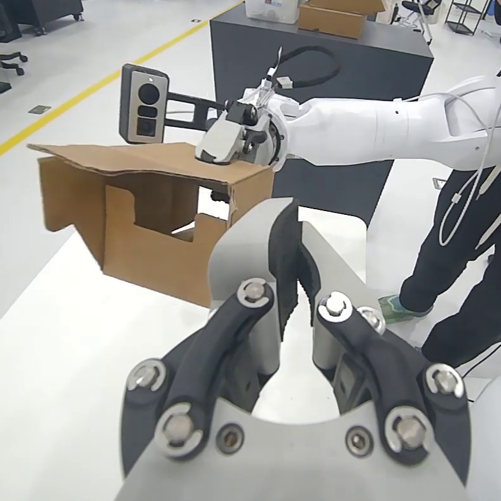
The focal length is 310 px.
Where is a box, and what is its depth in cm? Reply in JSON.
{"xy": [331, 21], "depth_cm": 97.1}
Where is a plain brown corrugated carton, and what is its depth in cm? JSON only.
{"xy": [130, 201], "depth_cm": 17.0}
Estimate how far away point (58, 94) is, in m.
2.33
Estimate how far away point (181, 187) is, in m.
0.23
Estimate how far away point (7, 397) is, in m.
0.40
